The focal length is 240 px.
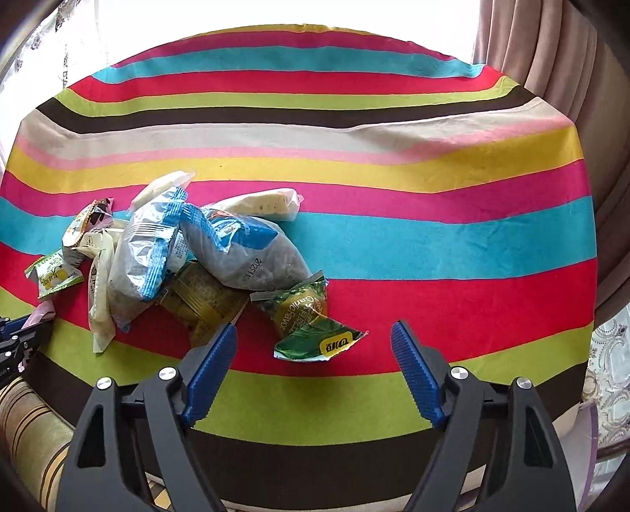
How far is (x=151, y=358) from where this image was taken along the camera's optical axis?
12.7 centimetres

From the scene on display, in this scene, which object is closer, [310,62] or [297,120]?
[297,120]

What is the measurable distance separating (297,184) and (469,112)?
26.9 cm

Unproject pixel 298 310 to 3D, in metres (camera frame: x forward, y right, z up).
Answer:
(0.124, -0.009, -0.025)

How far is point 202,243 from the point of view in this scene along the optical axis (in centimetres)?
12.1

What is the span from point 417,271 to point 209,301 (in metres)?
0.15

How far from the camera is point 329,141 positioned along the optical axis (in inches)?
11.20

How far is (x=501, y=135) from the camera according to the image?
0.19m

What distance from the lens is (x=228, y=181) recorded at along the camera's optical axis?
0.751 feet

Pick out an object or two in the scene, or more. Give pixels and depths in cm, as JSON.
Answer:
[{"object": "green garlic-flavour packet", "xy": [310, 327], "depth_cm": 11.8}]

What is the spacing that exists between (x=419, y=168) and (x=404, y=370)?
237 mm

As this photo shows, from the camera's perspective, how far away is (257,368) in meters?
0.13

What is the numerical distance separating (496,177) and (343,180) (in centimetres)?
17.6

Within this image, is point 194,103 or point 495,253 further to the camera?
point 194,103

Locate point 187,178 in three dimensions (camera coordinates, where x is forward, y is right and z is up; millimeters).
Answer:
(181, -113, 73)

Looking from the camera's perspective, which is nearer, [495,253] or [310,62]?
[495,253]

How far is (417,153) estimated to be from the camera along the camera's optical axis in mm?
253

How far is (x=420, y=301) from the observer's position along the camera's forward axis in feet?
0.55
